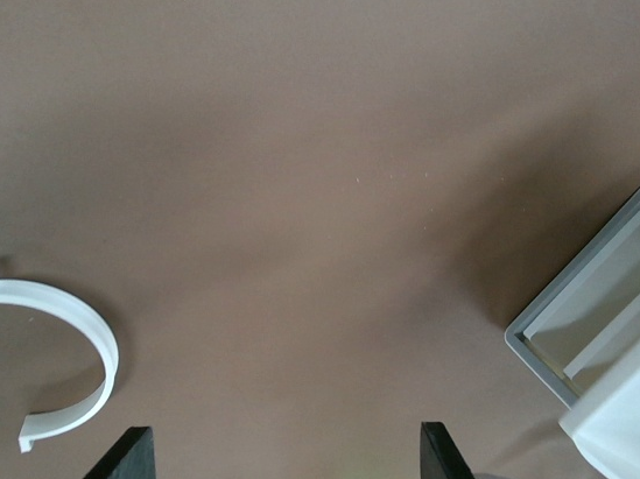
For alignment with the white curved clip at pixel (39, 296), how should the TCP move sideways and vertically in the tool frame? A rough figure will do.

Left 22 centimetres, up 2 centimetres.

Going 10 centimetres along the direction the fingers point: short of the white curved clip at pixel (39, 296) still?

Yes.

